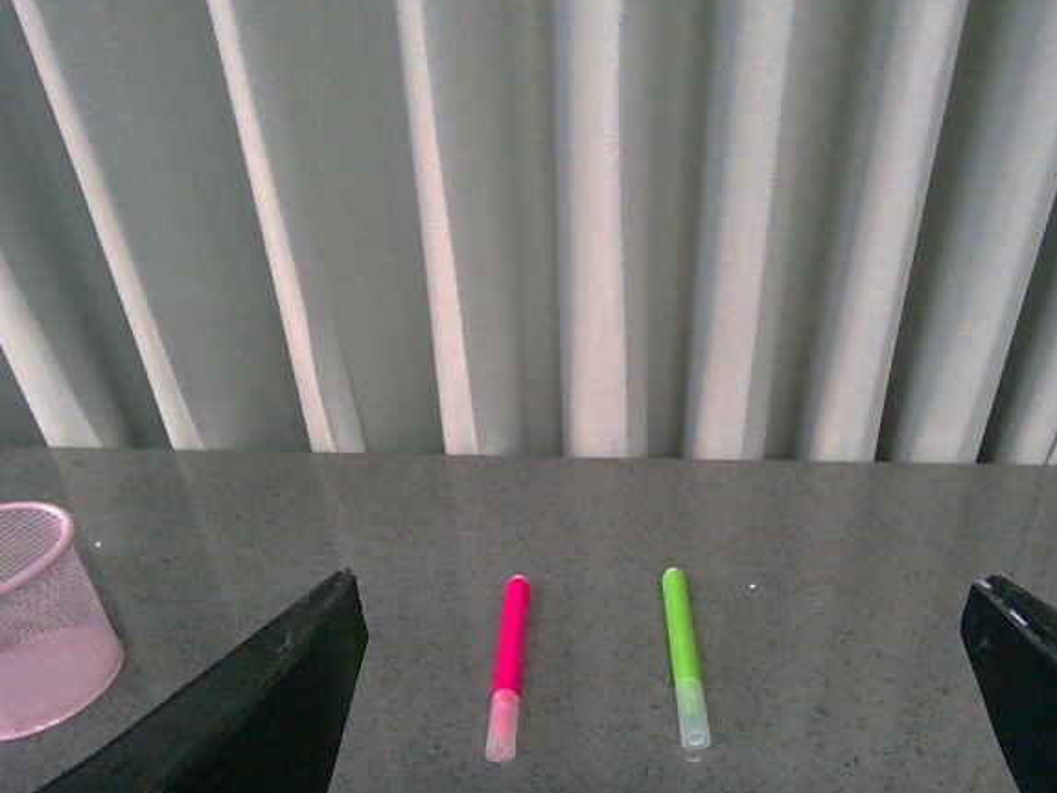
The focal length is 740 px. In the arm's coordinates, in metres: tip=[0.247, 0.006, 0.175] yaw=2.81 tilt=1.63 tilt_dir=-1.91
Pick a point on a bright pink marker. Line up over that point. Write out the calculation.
Bright pink marker: pixel (512, 633)
Where the gripper would land: below the picture
Gap right in the picture ≈ -0.062 m
Gap up in the picture ≈ 0.269 m
Picture right, in the arm's axes = (cos(yaw), sin(yaw)) = (cos(2.81), sin(2.81)) = (-0.946, 0.326)
Picture up, in the arm's axes = (-sin(yaw), cos(yaw)) = (-0.326, -0.946)
Move = gap right × picture right + gap up × picture up = -0.062 × (-0.946, 0.326) + 0.269 × (-0.326, -0.946) = (-0.029, -0.275) m
New position = tip + move = (0.247, 0.006) + (-0.029, -0.275) = (0.218, -0.269) m
Length of the move = √((-0.029)² + (-0.275)²) = 0.277 m
Lined up before the move (within 0.02 m)? 0.277 ≥ 0.02, so no
